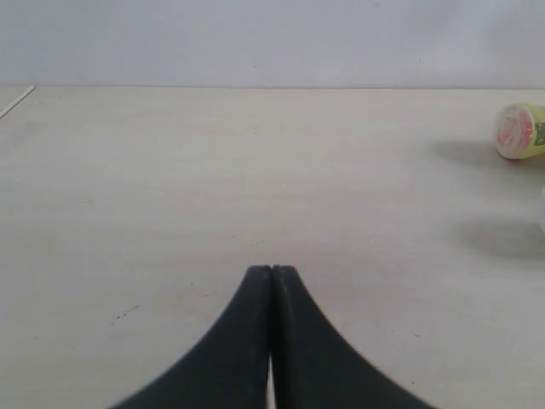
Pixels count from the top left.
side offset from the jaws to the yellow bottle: 0.262 meters right
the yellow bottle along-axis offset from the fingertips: 0.339 meters
